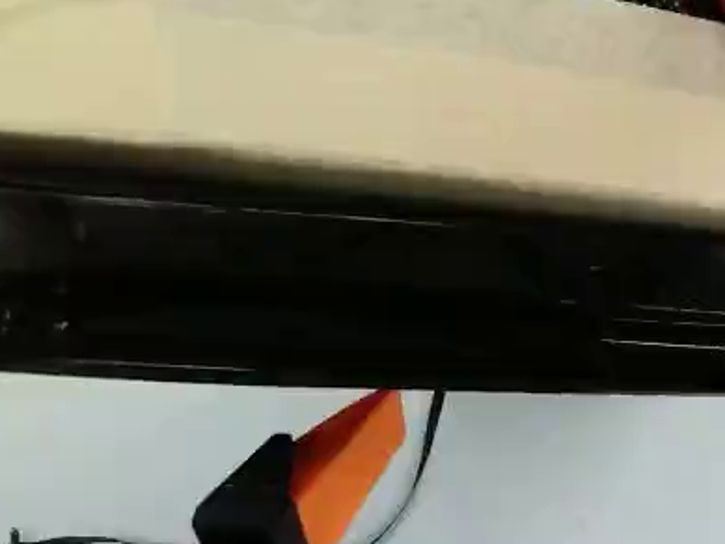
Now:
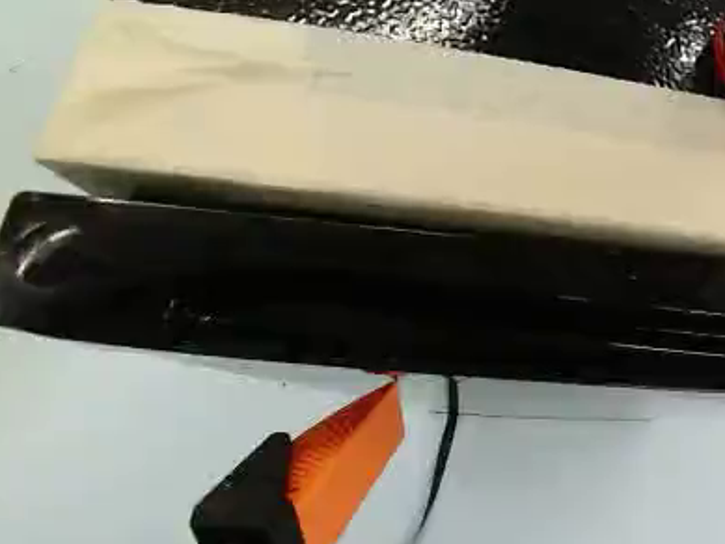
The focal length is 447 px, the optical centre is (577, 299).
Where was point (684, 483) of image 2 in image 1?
[678, 438]
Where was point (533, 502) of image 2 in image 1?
[528, 457]
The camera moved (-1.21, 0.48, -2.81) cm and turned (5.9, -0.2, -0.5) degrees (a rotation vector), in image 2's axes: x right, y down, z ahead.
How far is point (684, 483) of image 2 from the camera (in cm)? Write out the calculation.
In image 1: (678, 438)
Lens distortion: small
Without the rotation = (678, 438) rotated by (-5.9, 0.2, 0.5) degrees = (682, 491)
Disparity in y = 491 - 483 = 8 px, too small to triangulate
Depth by eye ≈ 93.5 cm
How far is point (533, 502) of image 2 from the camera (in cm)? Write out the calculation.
In image 1: (528, 457)
Lens distortion: small
Without the rotation = (528, 457) rotated by (-5.9, 0.2, 0.5) degrees = (526, 510)
Disparity in y = 510 - 502 = 8 px, too small to triangulate
Depth by eye ≈ 85.2 cm
